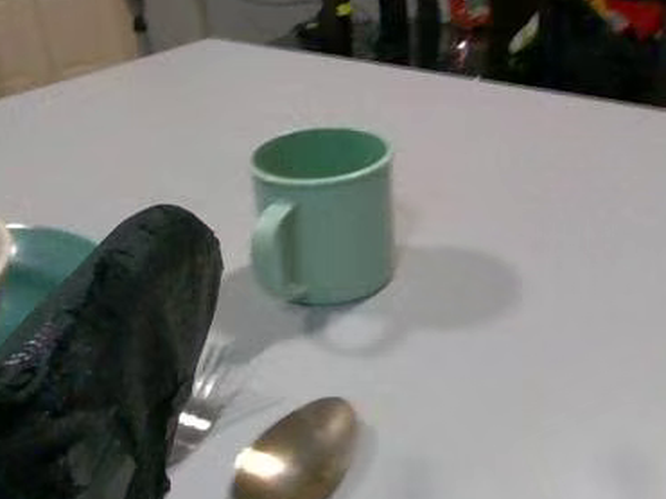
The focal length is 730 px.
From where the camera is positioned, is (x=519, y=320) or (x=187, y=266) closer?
(x=187, y=266)

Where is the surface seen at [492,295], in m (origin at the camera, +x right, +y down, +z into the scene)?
(0.088, 0.025, 0.396)

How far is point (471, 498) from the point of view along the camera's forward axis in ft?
0.937

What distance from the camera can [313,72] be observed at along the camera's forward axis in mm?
816

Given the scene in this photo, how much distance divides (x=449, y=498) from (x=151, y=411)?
0.764ft

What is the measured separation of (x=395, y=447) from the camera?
0.311 metres

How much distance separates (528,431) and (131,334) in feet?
0.873

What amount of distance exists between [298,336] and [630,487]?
175 millimetres

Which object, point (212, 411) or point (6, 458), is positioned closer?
point (6, 458)

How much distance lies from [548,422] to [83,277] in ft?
0.895

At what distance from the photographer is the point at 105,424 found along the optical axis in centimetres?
6.9

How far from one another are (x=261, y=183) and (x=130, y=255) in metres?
0.294

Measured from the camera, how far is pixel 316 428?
30.4cm

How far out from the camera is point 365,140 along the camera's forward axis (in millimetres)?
414

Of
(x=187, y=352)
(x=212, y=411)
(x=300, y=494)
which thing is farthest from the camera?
(x=212, y=411)

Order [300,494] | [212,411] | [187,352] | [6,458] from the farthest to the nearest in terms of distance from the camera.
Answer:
[212,411]
[300,494]
[187,352]
[6,458]

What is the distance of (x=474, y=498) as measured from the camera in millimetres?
285

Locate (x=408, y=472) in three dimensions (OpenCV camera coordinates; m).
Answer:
(0.031, 0.089, 0.299)

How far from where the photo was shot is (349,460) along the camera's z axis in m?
0.304

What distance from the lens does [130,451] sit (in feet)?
0.241

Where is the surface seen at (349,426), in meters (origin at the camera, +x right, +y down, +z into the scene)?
(0.007, 0.073, 0.311)

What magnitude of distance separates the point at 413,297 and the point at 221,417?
0.124m

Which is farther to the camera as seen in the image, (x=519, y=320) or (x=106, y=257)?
(x=519, y=320)
